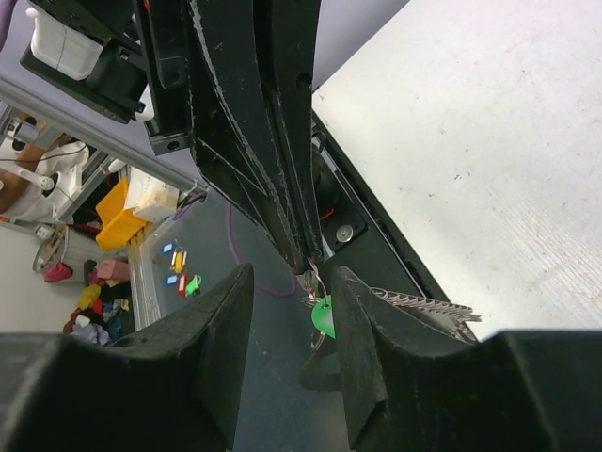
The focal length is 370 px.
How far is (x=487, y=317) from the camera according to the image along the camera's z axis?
43.6cm

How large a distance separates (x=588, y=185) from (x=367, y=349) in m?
0.47

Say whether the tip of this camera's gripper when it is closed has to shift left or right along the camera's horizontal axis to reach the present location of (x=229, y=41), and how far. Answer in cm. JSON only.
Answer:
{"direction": "left", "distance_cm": 2.1}

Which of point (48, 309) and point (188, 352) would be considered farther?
point (48, 309)

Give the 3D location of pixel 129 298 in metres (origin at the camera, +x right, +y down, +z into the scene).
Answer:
(-1.076, 0.470, 2.335)

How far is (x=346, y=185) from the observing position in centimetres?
62.8

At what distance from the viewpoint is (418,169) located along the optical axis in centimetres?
55.8

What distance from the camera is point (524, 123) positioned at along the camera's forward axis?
0.49m

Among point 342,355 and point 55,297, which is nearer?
point 342,355

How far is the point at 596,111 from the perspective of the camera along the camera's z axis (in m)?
0.44

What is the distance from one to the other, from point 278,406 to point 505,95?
56.2 cm

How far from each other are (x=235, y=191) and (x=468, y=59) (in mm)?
539

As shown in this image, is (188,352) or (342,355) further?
(342,355)

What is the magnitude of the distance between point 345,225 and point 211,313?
1.684ft

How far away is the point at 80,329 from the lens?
7.038 ft

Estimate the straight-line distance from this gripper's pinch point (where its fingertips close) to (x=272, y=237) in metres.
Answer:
0.03

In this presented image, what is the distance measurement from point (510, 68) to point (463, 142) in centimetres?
12.5

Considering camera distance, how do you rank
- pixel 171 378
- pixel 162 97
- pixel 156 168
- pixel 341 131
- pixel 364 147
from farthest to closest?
pixel 156 168 → pixel 341 131 → pixel 364 147 → pixel 162 97 → pixel 171 378

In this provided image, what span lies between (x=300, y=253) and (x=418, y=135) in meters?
0.48

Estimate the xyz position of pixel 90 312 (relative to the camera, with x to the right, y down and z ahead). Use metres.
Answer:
(-1.279, 0.536, 2.255)

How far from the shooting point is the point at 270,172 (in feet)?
0.50

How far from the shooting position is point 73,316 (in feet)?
7.41

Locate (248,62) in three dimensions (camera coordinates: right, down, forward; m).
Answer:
(-0.018, -0.059, 0.135)

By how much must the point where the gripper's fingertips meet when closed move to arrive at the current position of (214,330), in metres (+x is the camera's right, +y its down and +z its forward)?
(-0.016, 0.005, -0.067)

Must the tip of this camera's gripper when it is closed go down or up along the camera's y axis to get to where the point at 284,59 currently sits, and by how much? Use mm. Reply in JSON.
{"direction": "up", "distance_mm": 82}

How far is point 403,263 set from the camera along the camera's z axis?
525 mm

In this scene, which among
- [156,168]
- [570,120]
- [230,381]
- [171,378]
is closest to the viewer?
[171,378]
